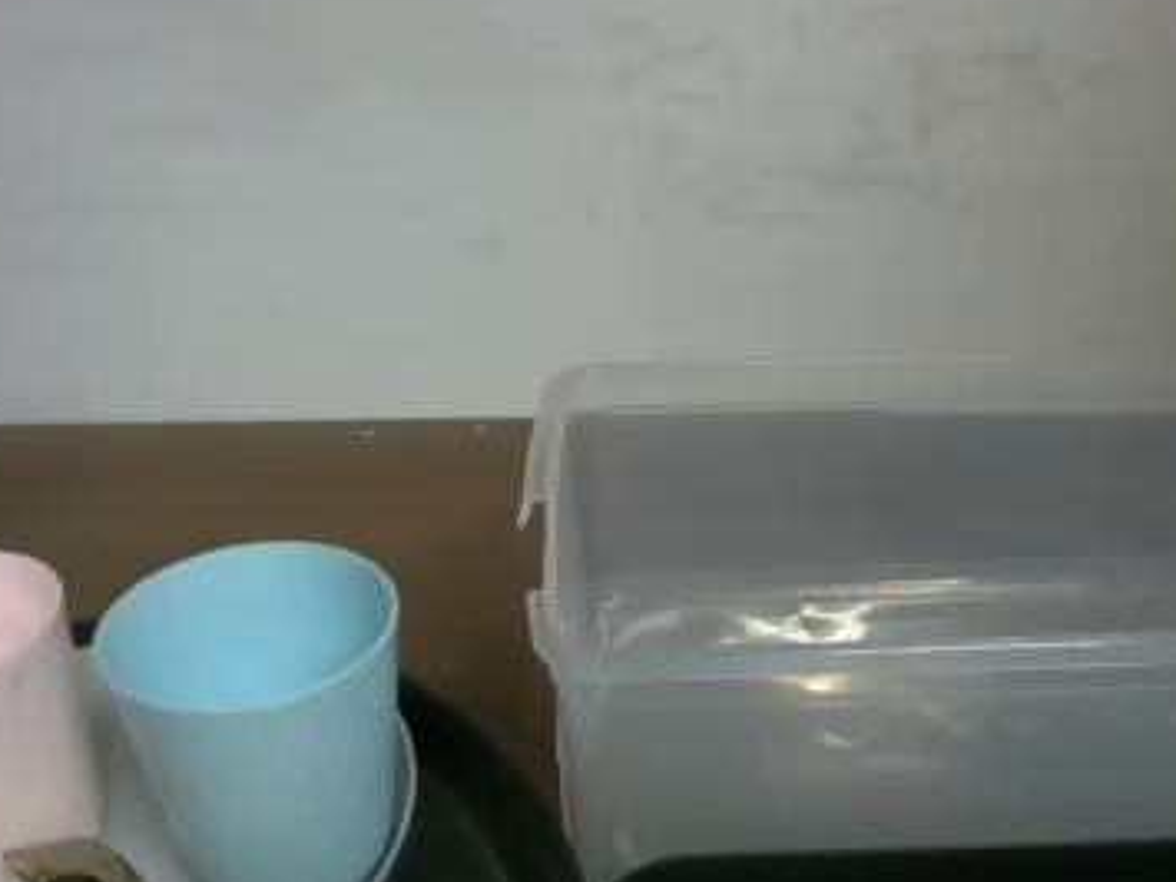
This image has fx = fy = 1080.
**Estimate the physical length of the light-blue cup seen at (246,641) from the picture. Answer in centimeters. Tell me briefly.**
The overall length of the light-blue cup seen at (246,641) works out to 10.2 centimeters.

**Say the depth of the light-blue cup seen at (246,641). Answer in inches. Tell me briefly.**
The range from the camera to the light-blue cup seen at (246,641) is 12.6 inches.

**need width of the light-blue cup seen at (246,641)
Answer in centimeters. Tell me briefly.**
To fit around the light-blue cup seen at (246,641), the fingers should spread 6.7 centimeters.

